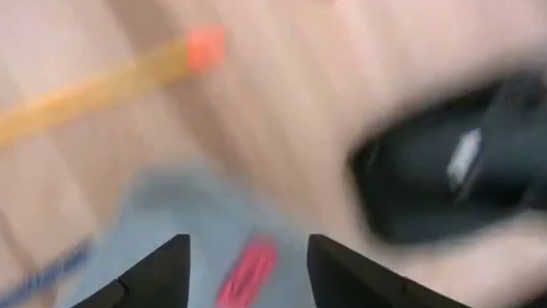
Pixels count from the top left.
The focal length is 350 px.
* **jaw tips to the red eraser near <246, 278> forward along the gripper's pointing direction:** 96 mm
